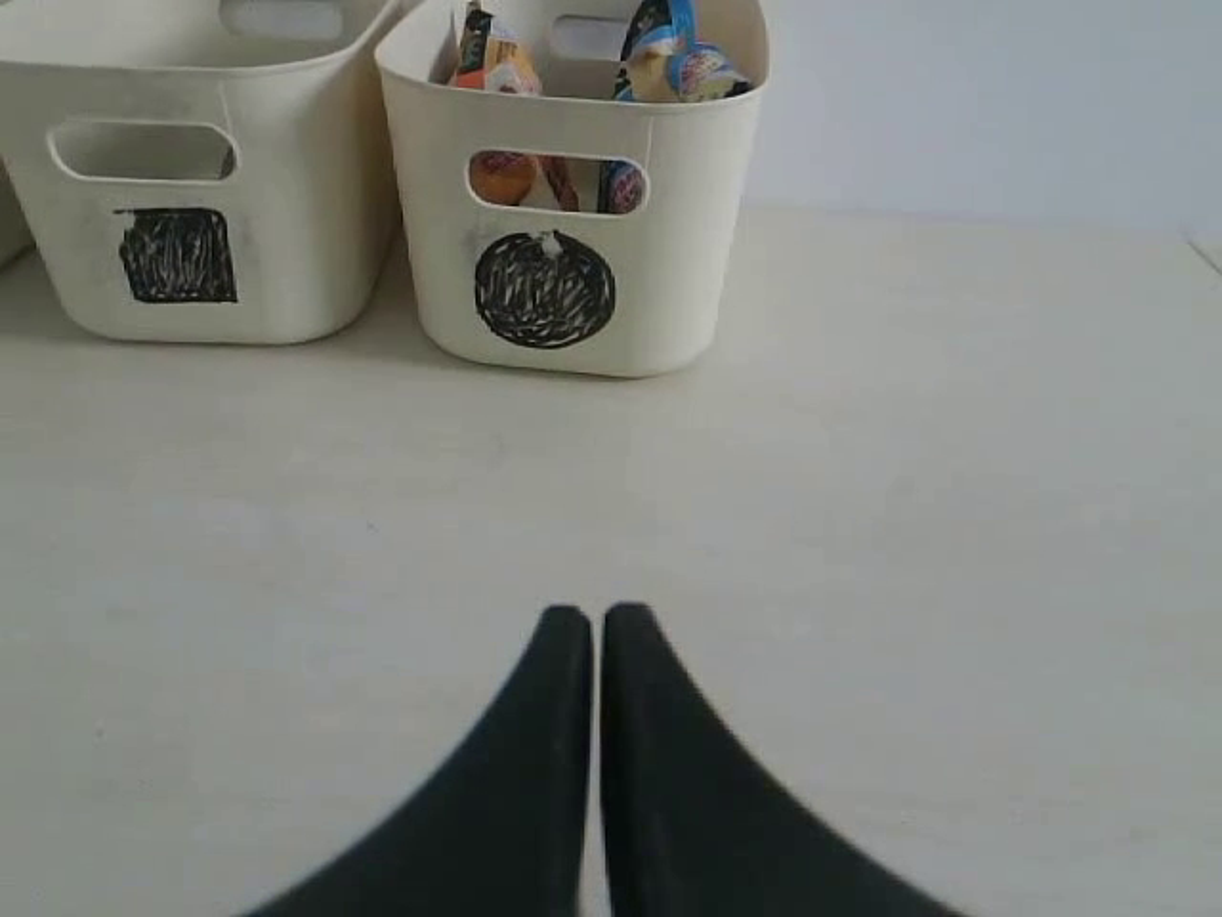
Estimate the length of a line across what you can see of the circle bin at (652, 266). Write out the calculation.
True span: about 15.7 cm
Edges: (400, 188), (741, 188)
Span in pixels = 741 - 400 = 341 px
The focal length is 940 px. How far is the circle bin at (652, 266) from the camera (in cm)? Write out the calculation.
Distance = focal length * true span / span in pixels = 940 * 15.7 / 341 = 43.3 cm
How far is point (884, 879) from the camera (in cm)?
6.4
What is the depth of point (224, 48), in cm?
60.8
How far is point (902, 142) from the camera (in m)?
0.628
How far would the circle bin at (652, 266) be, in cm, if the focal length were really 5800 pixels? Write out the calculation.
Distance = focal length * true span / span in pixels = 5800 * 15.7 / 341 = 267.0 cm
